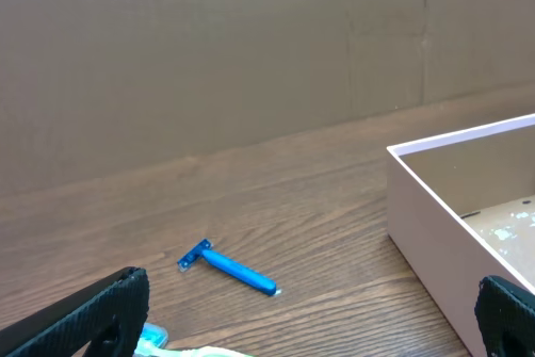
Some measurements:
Is it a move to the right to line the TCP up with the blue razor?
[A] Yes
[B] No
Answer: B
Tool tip moves 0.3 meters along its heading. Still short of the blue razor afterwards?
[A] No
[B] Yes
Answer: A
